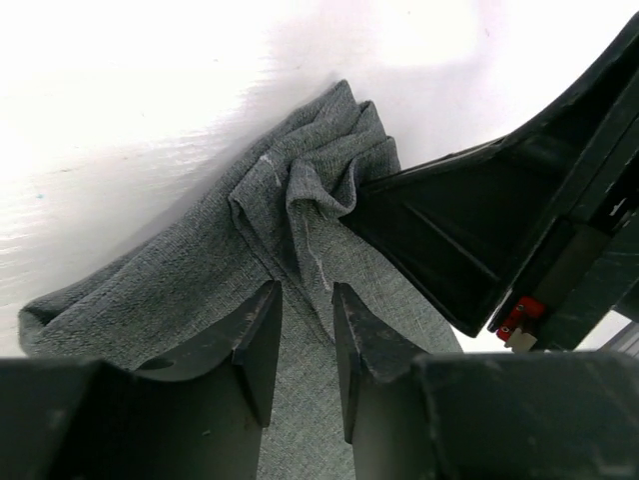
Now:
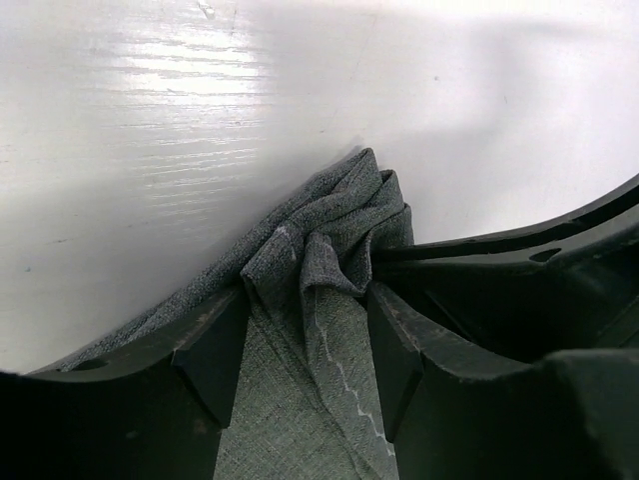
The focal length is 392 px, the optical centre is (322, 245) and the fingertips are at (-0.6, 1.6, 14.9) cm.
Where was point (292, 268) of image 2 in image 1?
[278, 194]
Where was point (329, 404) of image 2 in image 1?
[334, 335]
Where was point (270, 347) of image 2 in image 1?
[269, 277]
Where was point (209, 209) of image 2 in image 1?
[196, 142]
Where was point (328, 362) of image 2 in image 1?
[326, 290]
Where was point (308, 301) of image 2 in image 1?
[294, 218]
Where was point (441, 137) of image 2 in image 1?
[422, 71]
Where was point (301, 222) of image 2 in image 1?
[282, 150]
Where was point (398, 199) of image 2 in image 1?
[378, 126]
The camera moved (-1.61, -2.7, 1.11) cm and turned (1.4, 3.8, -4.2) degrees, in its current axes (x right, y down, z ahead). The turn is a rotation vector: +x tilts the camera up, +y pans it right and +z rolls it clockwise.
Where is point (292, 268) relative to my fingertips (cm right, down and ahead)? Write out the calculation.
In image 1: (278, 194)
Lens distortion: small
Without the rotation = (278, 194) rotated by (-1.4, -3.8, 4.2) degrees = (255, 199)
Shift in y = 199 - 268 = -69 px
Pixels from centre = 199 - 245 = -46 px
Depth = (focal length * move down - pixels from centre * move ahead) / shift = (392 * (-2.7) - (-46) * 1.11) / (-69) = (-1058.4 - (-51.06)) / (-69) = -1007.34 / (-69) = 14.6 cm
Right of the camera = (x - centre x) * depth / focal length = (292 - 322) * 14.6 / 392 = -1.1 cm
Down from the camera = (y - centre y) * depth / focal length = (268 - 245) * 14.6 / 392 = 0.9 cm
Offset = (right, down, depth) - fingertips = (-1.1, 0.9, 14.6) - (-0.6, 1.6, 14.9) = (-0.5, -0.7, -0.3) cm
Between the fingers? yes
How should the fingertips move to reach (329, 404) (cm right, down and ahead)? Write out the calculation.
In image 1: (334, 335)
Lens distortion: small
Without the rotation = (334, 335) rotated by (-1.4, -3.8, 4.2) degrees = (301, 345)
Shift in y = 345 - 404 = -59 px
Pixels from centre = 345 - 245 = 100 px
Depth = (focal length * move down - pixels from centre * move ahead) / shift = (392 * (-2.7) - 100 * 1.11) / (-59) = (-1058.4 - 111) / (-59) = -1169.4 / (-59) = 19.8 cm
Right of the camera = (x - centre x) * depth / focal length = (329 - 322) * 19.8 / 392 = 0.4 cm
Down from the camera = (y - centre y) * depth / focal length = (404 - 245) * 19.8 / 392 = 8.0 cm
Offset = (right, down, depth) - fingertips = (0.4, 8.0, 19.8) - (-0.6, 1.6, 14.9) = (1.0, 6.4, 4.9) cm
Between the fingers? no
